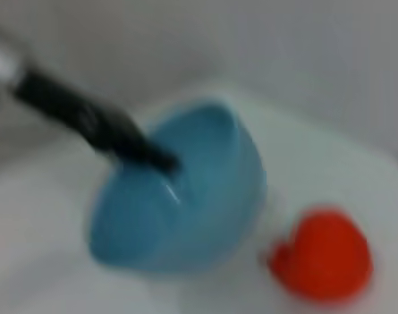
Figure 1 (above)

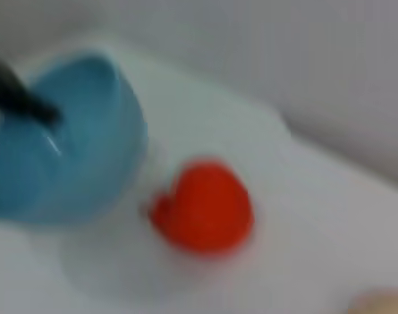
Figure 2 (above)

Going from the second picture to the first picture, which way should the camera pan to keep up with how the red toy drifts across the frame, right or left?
right
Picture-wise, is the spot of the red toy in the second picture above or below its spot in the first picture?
above
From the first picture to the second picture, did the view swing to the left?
no
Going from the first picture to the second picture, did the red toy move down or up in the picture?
up
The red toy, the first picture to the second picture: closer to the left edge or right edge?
left edge
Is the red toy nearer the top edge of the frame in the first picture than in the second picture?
no
